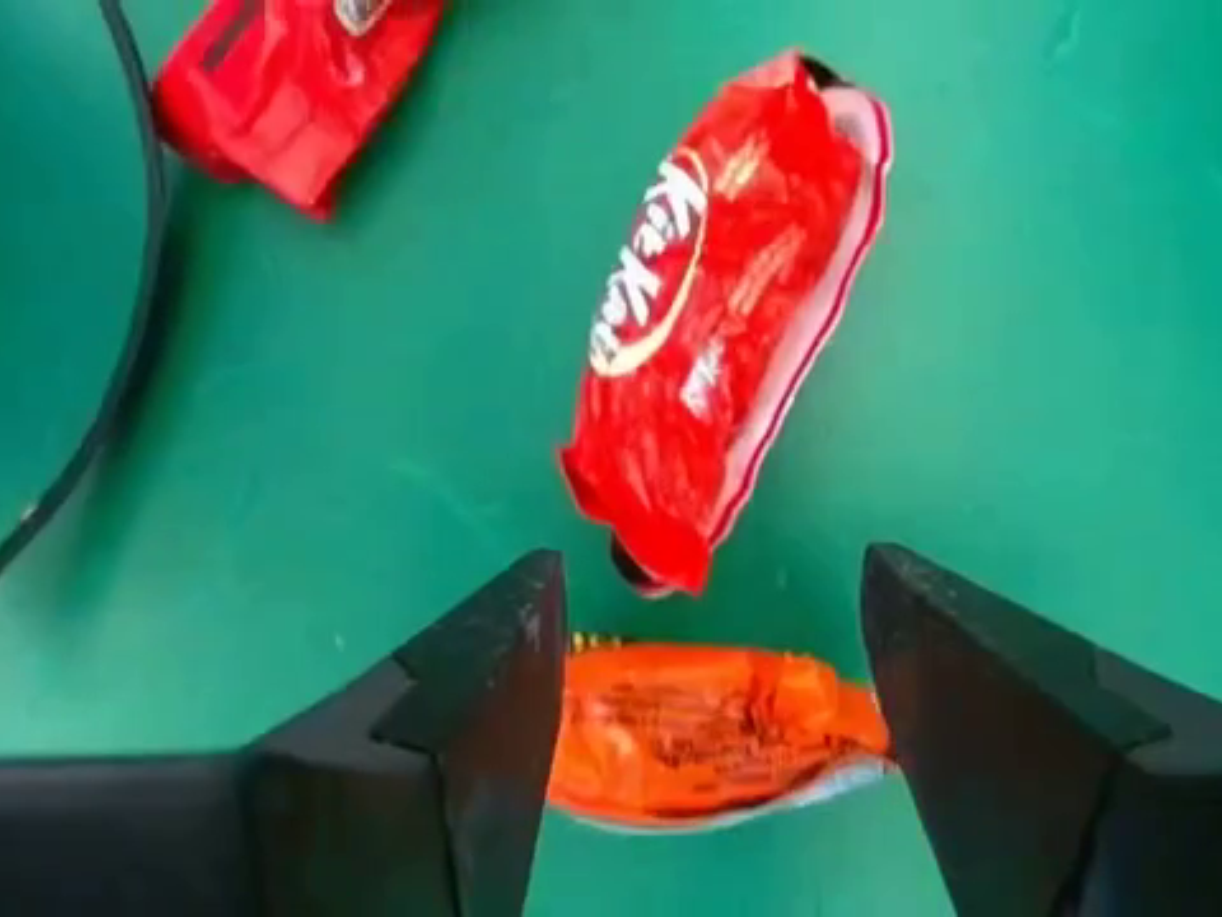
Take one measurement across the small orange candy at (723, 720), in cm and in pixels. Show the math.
Actual size ≈ 2.5 cm
Endpoints: (715, 829), (729, 649)
Apparent size = √((729 − 715)² + (829 − 649)²) = 181 px
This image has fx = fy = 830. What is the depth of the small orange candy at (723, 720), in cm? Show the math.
Distance from the camera = focal length × actual size ÷ apparent size = 830 × 2.5 ÷ 181 = 11.5 cm
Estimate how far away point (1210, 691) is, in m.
0.13
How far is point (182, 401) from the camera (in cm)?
14.8
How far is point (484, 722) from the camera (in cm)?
7.2
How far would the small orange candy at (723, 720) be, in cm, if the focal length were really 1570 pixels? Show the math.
Distance from the camera = focal length × actual size ÷ apparent size = 1570 × 2.5 ÷ 181 = 21.7 cm
